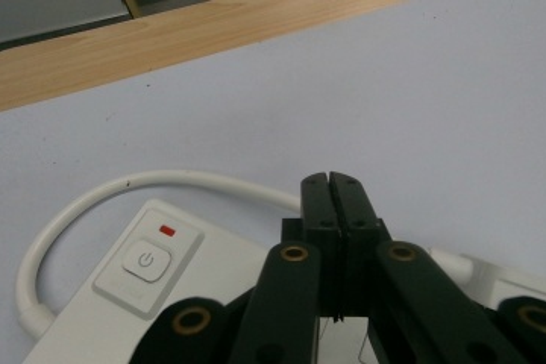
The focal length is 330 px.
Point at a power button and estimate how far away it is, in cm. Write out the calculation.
Location: (147, 260)
Endpoints: (138, 275), (154, 246)
Apparent span = √((154 − 138)² + (275 − 246)²) = 33 px
Real span ≈ 1.2 cm
Depth = focal length × real span / apparent span = 330 × 1.2 / 33 = 12.0 cm
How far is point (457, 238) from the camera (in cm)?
16.3
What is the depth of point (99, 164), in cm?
18.4
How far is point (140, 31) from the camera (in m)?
0.275
